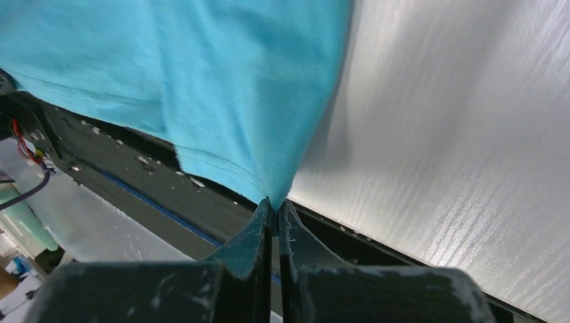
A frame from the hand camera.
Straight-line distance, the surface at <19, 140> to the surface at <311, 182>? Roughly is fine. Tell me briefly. Somewhere around 42 cm.
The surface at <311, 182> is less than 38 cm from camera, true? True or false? true
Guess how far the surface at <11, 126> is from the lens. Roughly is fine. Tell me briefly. Approximately 34 cm.
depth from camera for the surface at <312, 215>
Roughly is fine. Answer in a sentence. It's 17 cm away.
